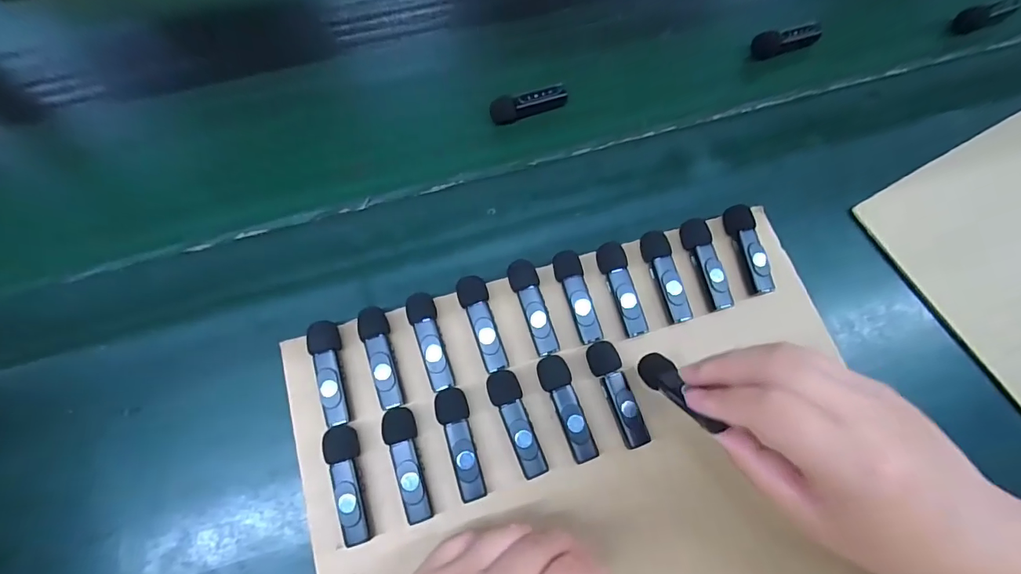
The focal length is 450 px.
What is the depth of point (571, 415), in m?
0.274
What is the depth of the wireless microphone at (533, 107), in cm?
36.8
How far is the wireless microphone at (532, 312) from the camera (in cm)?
29.7
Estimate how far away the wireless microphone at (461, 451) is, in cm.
27.2
